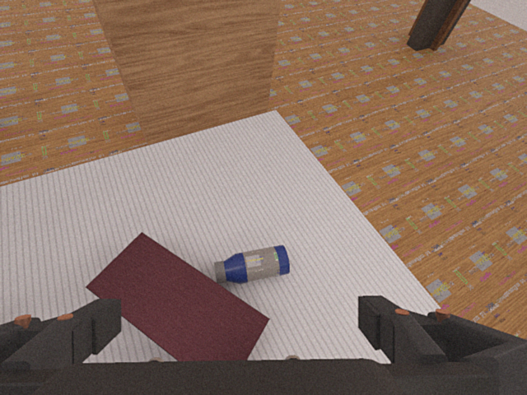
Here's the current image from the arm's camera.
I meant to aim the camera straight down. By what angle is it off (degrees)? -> 35
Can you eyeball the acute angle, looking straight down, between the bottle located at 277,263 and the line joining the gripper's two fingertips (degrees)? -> 13
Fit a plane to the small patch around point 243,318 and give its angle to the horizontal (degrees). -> 0
